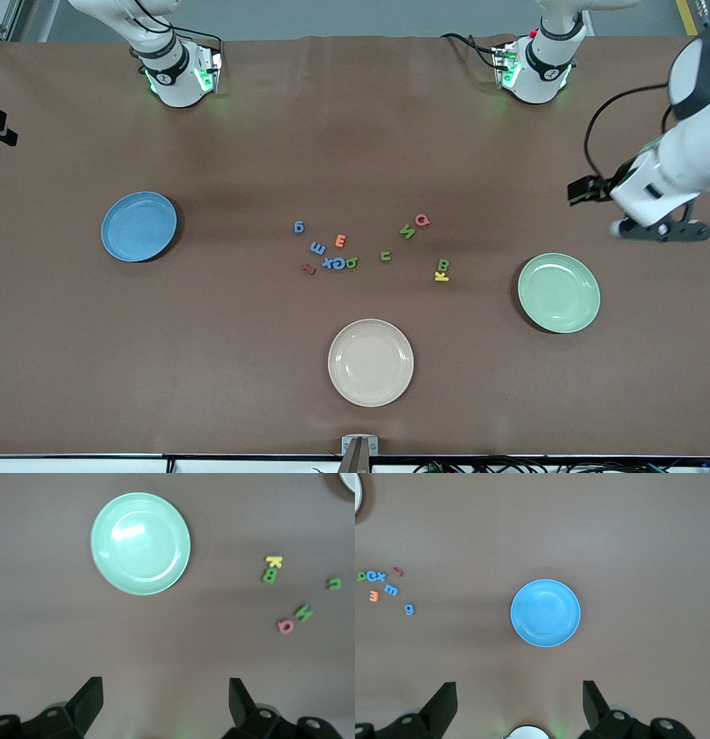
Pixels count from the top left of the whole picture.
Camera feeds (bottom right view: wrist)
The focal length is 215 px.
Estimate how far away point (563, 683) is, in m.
0.675
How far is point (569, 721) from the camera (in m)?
0.700
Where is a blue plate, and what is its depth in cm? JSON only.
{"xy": [545, 612], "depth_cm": 63.1}
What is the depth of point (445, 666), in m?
0.692
